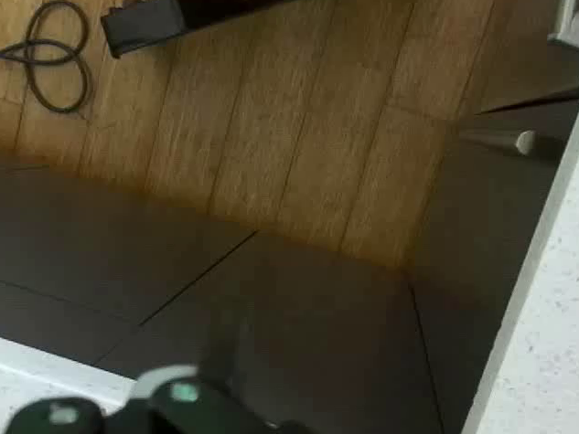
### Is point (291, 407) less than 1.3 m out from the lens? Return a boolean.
true

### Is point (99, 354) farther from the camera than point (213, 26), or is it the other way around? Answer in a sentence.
I think point (213, 26).

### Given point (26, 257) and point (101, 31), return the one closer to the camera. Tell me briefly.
Should be point (26, 257).

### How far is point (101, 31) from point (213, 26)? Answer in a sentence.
I'd say 0.23 m.

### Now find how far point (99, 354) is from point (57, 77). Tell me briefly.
Roughly 0.99 m in a straight line.

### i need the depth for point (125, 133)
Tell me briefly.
Looks like 1.37 m.

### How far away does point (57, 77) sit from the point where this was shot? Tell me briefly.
Approximately 1.38 m.

